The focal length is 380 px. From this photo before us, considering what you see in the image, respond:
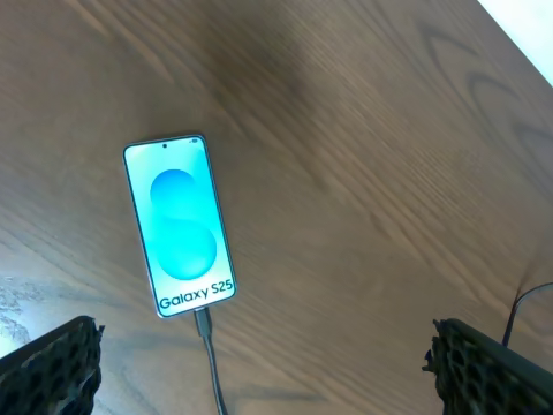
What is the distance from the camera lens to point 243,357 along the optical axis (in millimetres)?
341

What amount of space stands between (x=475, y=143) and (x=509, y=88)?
0.368ft

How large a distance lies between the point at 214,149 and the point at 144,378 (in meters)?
0.203

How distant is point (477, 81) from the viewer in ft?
1.623

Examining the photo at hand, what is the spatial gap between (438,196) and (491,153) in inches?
4.55

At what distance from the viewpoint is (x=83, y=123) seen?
0.290m

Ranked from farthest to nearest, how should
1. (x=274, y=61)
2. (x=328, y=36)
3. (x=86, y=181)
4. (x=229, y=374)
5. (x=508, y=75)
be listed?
(x=508, y=75) > (x=328, y=36) > (x=274, y=61) > (x=229, y=374) > (x=86, y=181)

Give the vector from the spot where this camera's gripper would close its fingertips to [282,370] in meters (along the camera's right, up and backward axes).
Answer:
(0.010, -0.122, -0.262)

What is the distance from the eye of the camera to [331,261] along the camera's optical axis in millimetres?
385

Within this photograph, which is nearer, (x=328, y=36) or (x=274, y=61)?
(x=274, y=61)

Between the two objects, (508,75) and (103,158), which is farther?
(508,75)

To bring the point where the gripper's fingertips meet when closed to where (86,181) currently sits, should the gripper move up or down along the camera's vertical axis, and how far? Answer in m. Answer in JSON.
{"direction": "up", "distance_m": 0.054}

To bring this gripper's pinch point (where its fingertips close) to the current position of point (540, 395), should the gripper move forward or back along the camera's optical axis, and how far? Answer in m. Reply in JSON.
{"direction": "back", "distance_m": 0.033}

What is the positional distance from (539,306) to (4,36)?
2.242 ft

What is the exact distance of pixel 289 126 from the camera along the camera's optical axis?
1.215 ft

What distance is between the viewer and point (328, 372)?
1.243 ft

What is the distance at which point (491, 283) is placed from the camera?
49.0 cm

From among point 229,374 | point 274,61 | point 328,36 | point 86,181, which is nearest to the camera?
point 86,181

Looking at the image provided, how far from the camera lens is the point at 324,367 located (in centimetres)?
37.7

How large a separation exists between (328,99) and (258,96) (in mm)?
80

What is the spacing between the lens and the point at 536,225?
53.7 cm

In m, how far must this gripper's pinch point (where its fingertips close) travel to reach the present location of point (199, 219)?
0.232

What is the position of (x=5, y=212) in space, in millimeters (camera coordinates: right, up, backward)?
(-198, -4, -265)

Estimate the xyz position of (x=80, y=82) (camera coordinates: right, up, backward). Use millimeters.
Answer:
(-155, 99, -290)

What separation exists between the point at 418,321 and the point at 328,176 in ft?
0.659

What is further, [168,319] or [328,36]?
[328,36]

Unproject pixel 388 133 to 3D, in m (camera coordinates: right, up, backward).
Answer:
(0.126, 0.084, -0.425)
